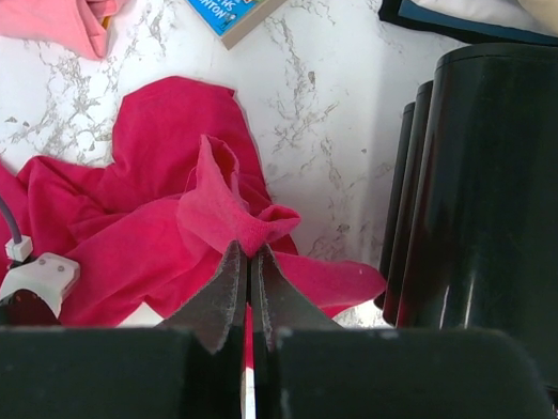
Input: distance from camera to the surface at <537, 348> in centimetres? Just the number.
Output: 23.8
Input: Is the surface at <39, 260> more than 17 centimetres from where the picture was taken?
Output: Yep
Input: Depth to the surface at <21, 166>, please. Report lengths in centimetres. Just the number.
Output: 47.4
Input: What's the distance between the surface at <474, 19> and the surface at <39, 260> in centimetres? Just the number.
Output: 46.2
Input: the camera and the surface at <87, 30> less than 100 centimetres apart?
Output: Yep
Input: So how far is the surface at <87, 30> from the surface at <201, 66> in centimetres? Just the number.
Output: 13.2
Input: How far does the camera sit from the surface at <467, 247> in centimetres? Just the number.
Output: 24.8
